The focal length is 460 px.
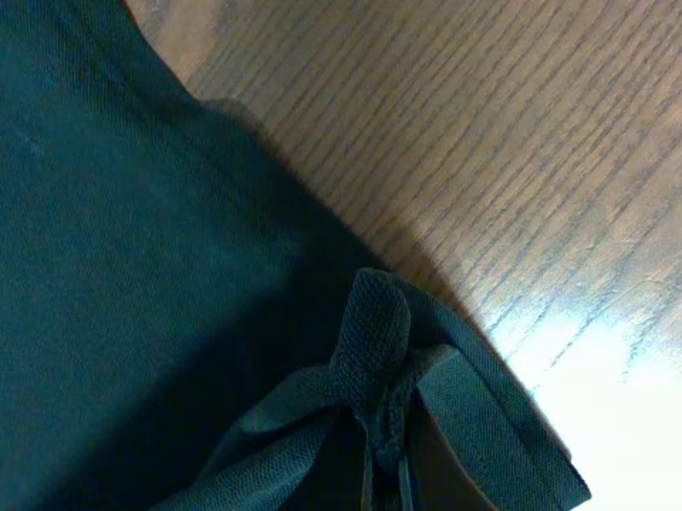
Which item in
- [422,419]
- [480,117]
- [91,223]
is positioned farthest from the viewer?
[91,223]

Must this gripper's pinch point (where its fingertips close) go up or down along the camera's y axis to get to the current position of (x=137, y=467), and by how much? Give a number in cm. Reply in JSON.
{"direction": "down", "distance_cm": 4.4}

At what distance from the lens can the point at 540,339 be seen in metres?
0.145

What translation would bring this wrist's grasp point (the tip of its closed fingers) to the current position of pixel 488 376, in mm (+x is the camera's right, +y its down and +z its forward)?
(40, 5, 53)

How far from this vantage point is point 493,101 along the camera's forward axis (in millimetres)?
137

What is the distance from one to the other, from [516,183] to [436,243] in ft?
0.102

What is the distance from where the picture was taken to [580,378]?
0.144 metres

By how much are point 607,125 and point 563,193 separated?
0.077 feet

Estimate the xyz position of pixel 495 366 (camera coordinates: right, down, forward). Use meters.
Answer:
(0.051, 0.037, 0.147)

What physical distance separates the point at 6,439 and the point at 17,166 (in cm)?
10.1

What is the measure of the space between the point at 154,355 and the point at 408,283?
0.092 metres

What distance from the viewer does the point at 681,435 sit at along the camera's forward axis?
0.140m

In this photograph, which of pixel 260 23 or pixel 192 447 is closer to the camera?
pixel 260 23

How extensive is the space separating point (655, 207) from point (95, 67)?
18.0 cm

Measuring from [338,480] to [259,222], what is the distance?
10.2 cm

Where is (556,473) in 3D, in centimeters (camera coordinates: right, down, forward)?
(7.3, 7.4, 15.0)

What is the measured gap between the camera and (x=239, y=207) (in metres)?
0.153

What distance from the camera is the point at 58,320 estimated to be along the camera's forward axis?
17.0 cm

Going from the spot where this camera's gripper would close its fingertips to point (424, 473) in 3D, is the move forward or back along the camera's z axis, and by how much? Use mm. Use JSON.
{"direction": "back", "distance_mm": 32}

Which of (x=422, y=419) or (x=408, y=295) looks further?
(x=408, y=295)

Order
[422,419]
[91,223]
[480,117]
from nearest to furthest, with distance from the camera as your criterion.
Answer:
[422,419], [480,117], [91,223]

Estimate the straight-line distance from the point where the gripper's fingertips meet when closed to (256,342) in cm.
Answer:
7.6

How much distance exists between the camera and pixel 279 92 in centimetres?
15.0

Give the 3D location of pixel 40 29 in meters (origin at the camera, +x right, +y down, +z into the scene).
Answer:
(-0.096, -0.073, 0.155)

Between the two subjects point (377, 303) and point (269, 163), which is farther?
point (269, 163)

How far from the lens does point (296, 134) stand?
0.151m

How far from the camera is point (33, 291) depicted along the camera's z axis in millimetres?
170
